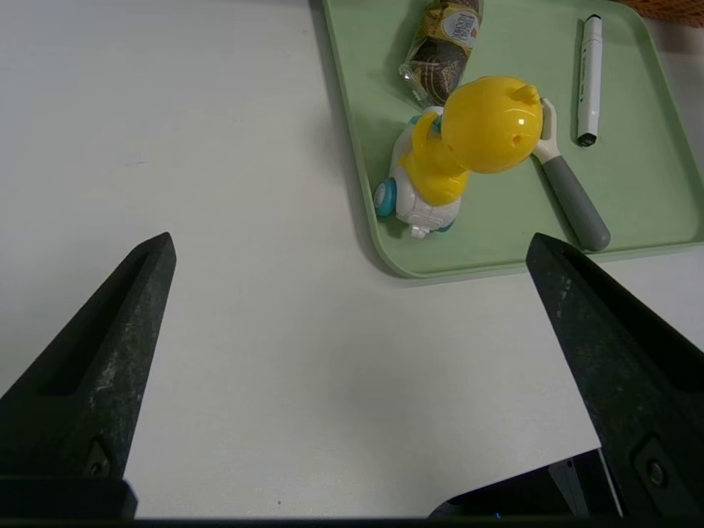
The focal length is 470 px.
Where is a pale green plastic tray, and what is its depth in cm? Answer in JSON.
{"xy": [637, 169], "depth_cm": 45.3}
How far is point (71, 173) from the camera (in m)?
0.274
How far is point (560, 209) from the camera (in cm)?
40.0
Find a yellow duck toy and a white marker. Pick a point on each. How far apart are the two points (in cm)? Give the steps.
Yellow duck toy: at (474, 136), depth ≈ 25.3 cm
White marker: at (592, 52), depth ≈ 45.5 cm
Offset across the image ≈ 23.1 cm
Depth offset = 45.5 − 25.3 = 20.2 cm
Straight-line distance = √(offset across the image² + depth offset²) = √(23.1² + 20.2²) = 30.7 cm
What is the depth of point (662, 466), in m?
0.076
